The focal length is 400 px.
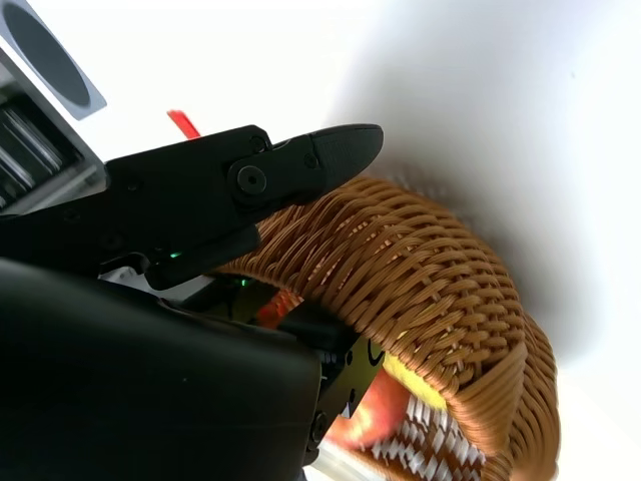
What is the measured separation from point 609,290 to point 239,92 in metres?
0.221

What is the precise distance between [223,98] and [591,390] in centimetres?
29.5

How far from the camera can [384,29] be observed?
0.508 feet

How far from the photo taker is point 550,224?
17.5cm

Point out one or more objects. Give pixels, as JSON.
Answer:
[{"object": "apple", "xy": [366, 415]}]

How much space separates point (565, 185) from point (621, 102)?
39mm

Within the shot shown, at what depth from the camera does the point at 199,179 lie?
0.101 metres

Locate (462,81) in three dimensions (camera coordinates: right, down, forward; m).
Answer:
(0.054, -0.062, 0.152)

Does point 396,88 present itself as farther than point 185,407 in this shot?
Yes

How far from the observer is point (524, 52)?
13.2cm

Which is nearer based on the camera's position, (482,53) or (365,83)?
(482,53)

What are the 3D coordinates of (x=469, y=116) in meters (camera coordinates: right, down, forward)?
(0.059, -0.052, 0.160)

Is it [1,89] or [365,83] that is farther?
[1,89]

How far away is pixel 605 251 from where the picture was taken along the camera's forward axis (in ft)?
0.550

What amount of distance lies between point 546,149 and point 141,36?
25.1 centimetres

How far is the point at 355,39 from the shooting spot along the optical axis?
0.165m

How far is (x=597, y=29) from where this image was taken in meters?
0.117

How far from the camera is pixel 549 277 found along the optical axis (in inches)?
7.77
